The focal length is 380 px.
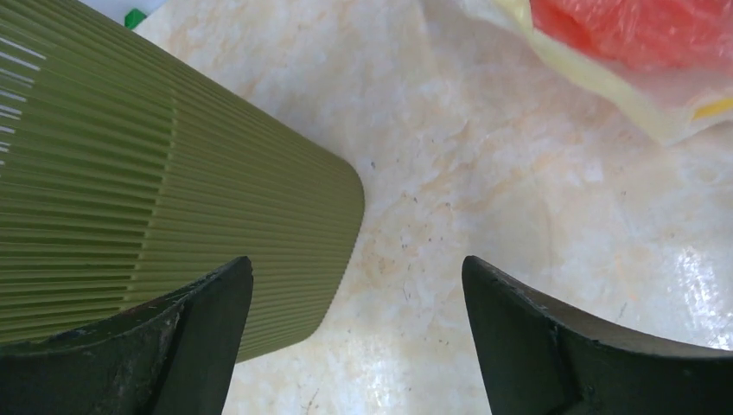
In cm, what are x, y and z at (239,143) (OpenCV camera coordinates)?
(-7.3, -3.8, 21.4)

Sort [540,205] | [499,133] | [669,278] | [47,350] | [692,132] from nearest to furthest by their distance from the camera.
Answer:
[47,350], [692,132], [669,278], [540,205], [499,133]

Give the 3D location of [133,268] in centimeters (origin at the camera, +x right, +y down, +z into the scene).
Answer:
(-11.1, 2.8, 17.7)

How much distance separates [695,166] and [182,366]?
0.292 metres

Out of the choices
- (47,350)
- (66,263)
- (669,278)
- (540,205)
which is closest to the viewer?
(47,350)

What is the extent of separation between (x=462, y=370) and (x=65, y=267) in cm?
25.6

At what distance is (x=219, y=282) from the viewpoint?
112 mm

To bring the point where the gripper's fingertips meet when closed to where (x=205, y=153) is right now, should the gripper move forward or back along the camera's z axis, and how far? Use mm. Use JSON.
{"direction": "forward", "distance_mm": 45}

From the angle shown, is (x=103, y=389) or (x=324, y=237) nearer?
(x=103, y=389)

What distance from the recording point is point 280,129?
254mm

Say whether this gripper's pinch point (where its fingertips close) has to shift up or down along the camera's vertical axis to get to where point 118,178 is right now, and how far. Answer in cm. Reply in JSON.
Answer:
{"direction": "up", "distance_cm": 3.4}

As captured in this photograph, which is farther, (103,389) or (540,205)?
(540,205)

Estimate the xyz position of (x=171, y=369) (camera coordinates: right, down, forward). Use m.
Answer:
(-0.045, 0.036, 0.084)

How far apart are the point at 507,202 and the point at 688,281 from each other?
0.117 metres

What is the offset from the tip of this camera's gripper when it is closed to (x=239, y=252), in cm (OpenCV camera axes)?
(-7.4, 0.5, 8.0)

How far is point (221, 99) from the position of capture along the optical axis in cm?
20.6

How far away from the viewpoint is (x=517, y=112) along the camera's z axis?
29.0 cm

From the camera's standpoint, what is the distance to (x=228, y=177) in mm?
210

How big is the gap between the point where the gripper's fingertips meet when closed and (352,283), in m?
0.202

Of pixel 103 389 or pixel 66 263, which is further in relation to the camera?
pixel 66 263

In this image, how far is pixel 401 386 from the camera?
12.02 inches

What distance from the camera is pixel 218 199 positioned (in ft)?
0.677

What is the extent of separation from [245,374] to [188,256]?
0.250 metres

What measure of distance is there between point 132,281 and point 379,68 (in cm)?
28.3

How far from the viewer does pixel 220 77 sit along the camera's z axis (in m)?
0.495

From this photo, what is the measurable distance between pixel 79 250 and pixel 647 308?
1.017ft

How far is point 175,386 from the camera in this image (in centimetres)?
8.6
